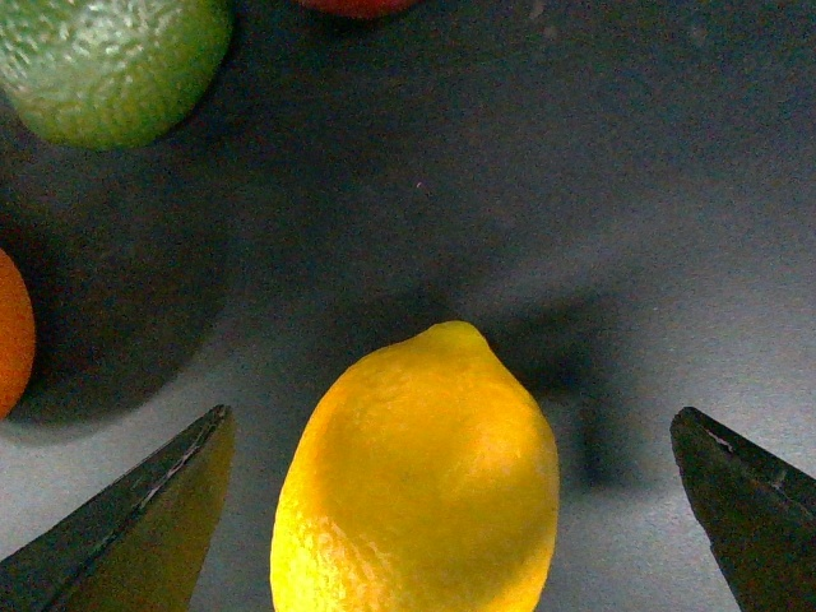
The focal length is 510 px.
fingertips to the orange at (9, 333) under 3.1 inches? Nope
